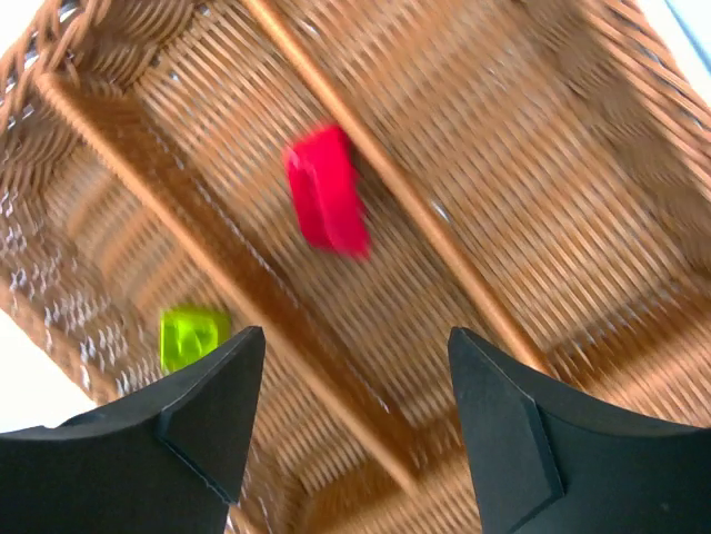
Prompt: Can you tell if the spot at (494, 428) is closer to the camera than the spot at (61, 418)? (yes/no)
Response: Yes.

Prompt: The spot at (253, 358) vs the spot at (269, 329), which is nearer the lens?
Response: The spot at (253, 358).

Prompt: From this vantage point, how far off is the spot at (331, 33)? A rough figure will do.
Response: 21 cm.

Prompt: Please estimate how far the spot at (269, 329) lies from the spot at (253, 358). A rough figure will do.
Response: 7 cm.

